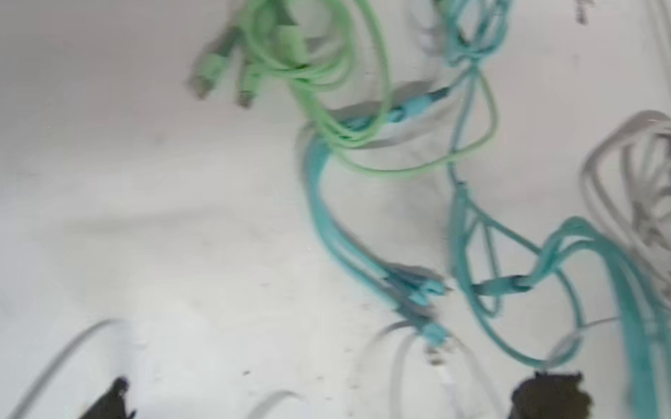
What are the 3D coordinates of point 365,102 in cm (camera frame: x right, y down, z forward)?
(1.7, -5.9, 27.8)

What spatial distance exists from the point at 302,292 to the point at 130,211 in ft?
0.301

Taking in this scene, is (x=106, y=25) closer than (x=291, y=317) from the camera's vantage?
Yes

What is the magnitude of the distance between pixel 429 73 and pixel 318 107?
0.097 meters

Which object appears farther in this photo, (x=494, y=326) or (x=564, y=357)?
(x=564, y=357)

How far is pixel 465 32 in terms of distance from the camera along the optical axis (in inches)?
12.74

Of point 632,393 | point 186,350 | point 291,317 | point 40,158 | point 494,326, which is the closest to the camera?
point 40,158

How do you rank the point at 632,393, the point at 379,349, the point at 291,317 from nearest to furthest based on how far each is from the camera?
the point at 291,317 → the point at 379,349 → the point at 632,393

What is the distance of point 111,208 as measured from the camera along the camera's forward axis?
0.207 m

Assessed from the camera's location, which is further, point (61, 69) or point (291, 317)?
point (291, 317)

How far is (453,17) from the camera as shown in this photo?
30.2 centimetres

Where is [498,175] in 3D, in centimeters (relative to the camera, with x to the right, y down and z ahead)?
(10.8, -2.3, 33.2)

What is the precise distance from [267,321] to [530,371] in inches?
7.43

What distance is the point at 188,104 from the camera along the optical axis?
0.224 m

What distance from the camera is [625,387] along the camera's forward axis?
38.8 cm

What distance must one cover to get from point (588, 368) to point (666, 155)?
20.4 cm

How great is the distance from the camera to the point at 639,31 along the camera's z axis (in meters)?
0.438

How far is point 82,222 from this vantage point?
20.1cm

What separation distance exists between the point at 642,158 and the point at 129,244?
412mm

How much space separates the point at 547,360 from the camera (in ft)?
1.135

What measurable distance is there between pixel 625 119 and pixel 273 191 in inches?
12.94

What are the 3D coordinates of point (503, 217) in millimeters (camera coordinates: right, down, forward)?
(110, 3, 331)

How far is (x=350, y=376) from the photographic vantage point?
0.266m
